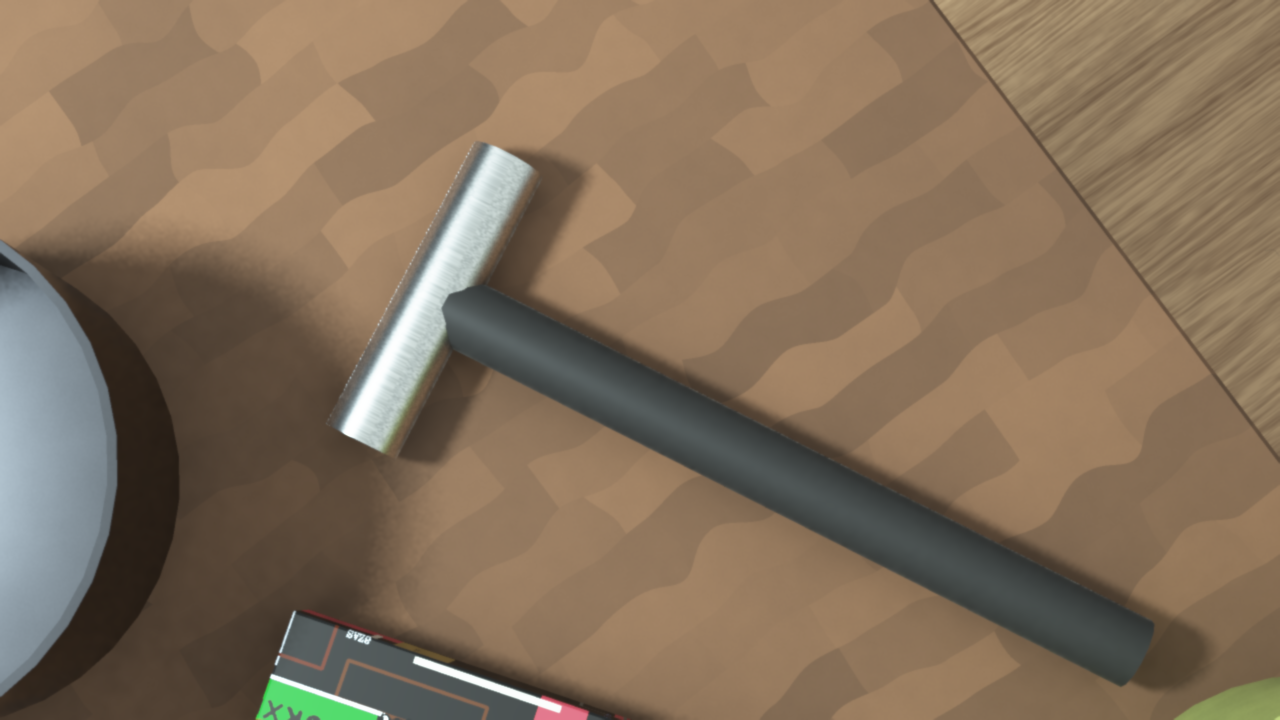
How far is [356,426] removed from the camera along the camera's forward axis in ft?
2.211

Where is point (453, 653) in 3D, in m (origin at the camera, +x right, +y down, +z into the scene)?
(-0.064, 0.101, 0.692)

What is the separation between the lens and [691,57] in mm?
716

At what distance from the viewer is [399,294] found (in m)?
0.684

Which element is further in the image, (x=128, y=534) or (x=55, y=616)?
(x=55, y=616)

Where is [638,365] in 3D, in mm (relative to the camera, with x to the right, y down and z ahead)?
(-1, 2, 684)

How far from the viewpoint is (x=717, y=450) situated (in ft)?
2.214

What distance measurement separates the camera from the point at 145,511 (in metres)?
0.647

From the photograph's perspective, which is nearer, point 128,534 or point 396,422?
point 128,534

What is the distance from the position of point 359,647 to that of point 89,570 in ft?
0.325

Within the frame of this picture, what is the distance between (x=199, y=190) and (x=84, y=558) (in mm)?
134

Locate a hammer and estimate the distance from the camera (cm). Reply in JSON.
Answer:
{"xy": [690, 428], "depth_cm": 67.5}

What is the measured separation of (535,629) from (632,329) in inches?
4.32

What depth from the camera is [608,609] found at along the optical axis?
0.694 meters

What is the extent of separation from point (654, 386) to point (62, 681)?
220mm

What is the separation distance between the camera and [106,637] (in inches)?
26.26

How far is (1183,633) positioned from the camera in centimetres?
69.3
